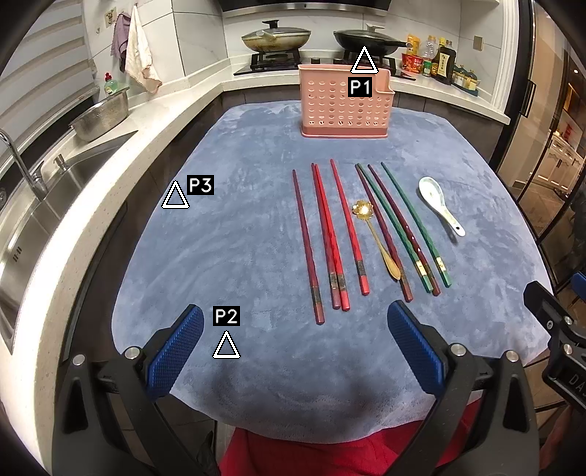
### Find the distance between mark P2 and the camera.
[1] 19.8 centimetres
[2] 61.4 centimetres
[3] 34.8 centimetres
[1]

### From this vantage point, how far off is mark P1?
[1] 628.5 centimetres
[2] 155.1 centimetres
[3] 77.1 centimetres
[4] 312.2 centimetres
[3]

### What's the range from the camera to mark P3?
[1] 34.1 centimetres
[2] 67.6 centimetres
[1]

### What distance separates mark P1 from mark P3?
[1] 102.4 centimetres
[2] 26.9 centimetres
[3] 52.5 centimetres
[1]

